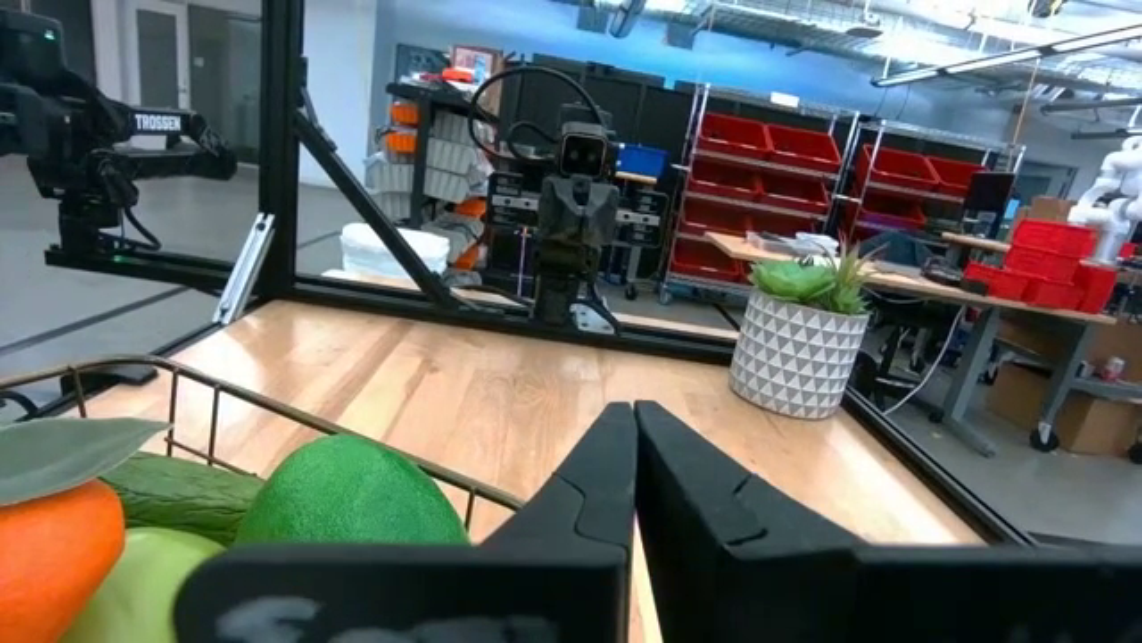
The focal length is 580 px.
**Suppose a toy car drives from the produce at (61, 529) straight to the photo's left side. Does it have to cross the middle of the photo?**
no

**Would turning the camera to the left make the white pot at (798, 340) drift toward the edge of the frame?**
yes

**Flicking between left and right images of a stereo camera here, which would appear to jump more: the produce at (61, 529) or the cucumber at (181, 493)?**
the produce

